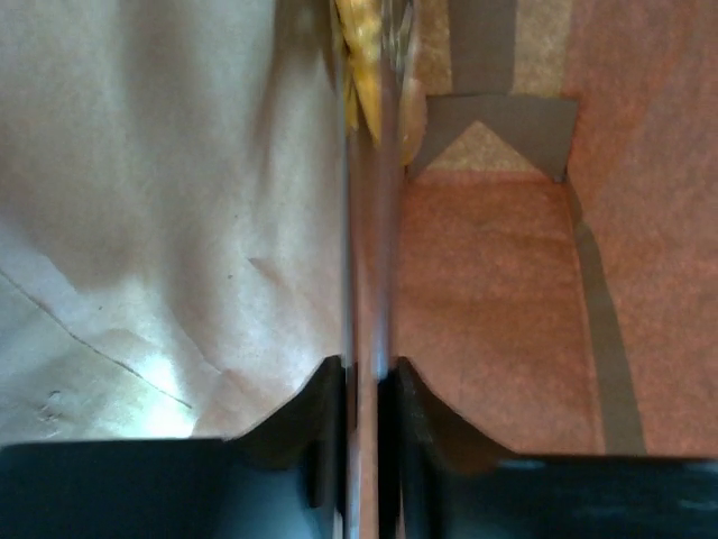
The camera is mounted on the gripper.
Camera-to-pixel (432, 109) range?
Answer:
approximately 24.2 centimeters
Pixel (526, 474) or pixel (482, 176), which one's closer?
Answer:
pixel (526, 474)
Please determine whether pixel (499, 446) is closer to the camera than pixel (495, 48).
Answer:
yes
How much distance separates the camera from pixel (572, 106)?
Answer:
approximately 22.8 centimeters
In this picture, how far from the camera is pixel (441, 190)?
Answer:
approximately 27.0 centimeters
